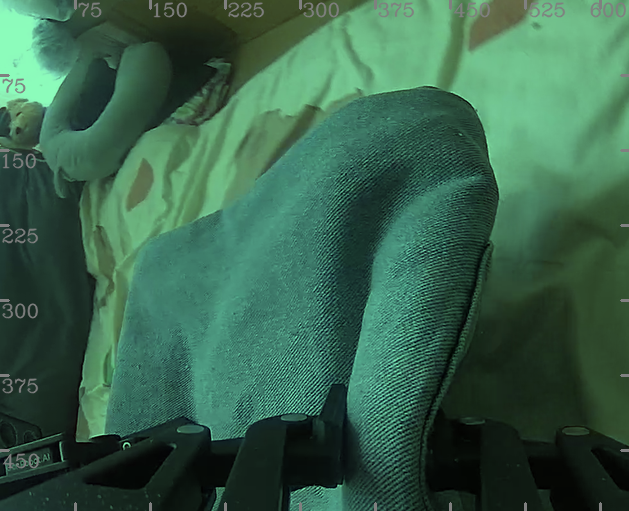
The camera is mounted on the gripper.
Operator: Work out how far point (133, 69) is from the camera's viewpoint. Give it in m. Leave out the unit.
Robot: 0.700
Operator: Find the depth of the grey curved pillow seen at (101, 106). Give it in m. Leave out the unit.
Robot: 0.760
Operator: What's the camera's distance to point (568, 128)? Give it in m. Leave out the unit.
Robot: 0.217
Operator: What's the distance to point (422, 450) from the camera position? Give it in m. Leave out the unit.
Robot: 0.096
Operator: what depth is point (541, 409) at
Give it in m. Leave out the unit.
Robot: 0.184
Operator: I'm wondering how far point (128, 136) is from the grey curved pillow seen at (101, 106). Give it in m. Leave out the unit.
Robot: 0.126
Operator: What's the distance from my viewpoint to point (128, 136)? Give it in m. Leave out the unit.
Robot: 0.703
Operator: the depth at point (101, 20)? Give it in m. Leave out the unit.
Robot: 0.713
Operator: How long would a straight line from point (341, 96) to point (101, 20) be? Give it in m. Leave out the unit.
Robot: 0.579
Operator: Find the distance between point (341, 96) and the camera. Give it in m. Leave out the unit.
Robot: 0.401
